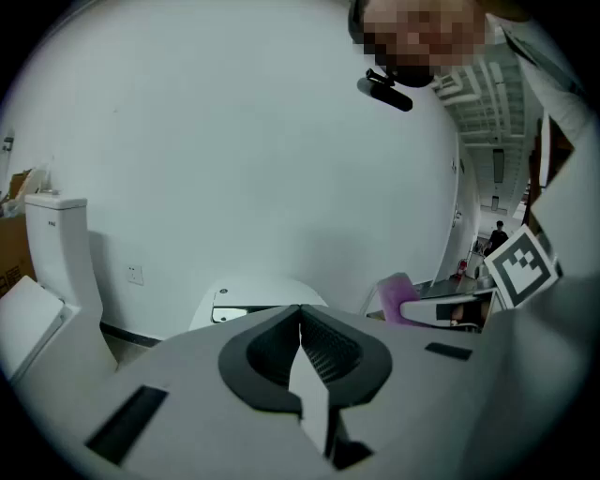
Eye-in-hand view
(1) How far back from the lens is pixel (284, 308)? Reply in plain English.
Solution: Around 3.9 inches.
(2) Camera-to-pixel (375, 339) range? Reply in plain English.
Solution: About 2.2 inches.
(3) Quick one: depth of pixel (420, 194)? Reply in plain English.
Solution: Depth: 30.4 inches.
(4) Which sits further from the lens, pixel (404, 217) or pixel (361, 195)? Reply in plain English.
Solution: Probably pixel (404, 217).
